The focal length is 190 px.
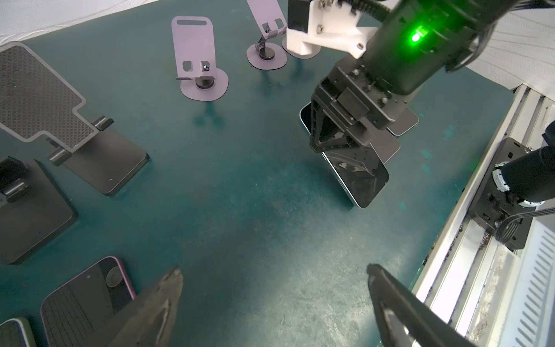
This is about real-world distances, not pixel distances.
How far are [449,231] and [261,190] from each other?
26.9 centimetres

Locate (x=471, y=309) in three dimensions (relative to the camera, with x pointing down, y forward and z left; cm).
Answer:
(15.9, 23.0, -23.5)

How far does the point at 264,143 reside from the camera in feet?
1.017

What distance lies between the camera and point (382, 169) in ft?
0.875

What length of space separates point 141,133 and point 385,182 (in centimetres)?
36.4

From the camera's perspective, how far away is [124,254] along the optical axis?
22.6 cm

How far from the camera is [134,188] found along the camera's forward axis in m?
0.260

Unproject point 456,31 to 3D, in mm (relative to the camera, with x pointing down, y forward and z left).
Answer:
(-76, 116, -110)

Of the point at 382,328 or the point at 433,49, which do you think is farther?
the point at 433,49

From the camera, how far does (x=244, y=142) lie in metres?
0.308

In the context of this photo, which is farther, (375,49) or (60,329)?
(60,329)

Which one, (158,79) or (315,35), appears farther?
(158,79)

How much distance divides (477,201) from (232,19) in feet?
1.876

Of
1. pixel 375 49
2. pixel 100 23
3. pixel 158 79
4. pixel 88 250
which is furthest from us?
pixel 100 23

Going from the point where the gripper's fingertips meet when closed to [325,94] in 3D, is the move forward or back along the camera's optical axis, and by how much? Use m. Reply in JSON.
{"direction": "forward", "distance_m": 0.075}

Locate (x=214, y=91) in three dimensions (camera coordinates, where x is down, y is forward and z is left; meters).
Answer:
(-0.125, 0.348, 0.107)

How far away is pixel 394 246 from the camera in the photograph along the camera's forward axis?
0.257 metres

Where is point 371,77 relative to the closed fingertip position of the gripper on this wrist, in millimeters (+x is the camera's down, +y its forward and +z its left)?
(-120, 68, -82)

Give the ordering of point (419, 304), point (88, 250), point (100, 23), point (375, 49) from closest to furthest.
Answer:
1. point (419, 304)
2. point (375, 49)
3. point (88, 250)
4. point (100, 23)

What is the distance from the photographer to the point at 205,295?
21.4 cm

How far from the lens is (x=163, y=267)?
0.731 feet

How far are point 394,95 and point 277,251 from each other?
0.650ft

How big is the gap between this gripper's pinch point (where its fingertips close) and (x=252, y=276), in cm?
15.1

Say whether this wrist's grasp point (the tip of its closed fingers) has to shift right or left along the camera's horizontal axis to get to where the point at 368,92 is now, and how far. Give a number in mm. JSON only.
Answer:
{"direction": "right", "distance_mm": 76}

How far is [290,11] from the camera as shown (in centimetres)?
19.2

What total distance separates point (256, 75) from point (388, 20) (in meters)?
0.275

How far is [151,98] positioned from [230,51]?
0.180 metres
